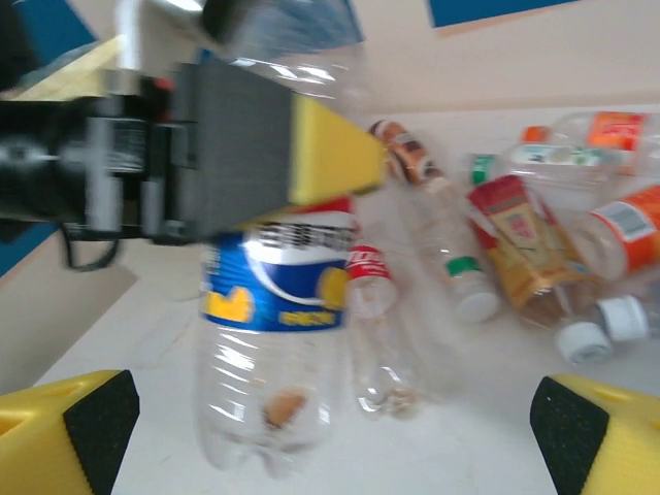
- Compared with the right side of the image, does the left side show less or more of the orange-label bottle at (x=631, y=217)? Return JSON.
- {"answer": "less"}
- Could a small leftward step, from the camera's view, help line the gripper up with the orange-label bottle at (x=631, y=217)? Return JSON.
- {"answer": "no"}
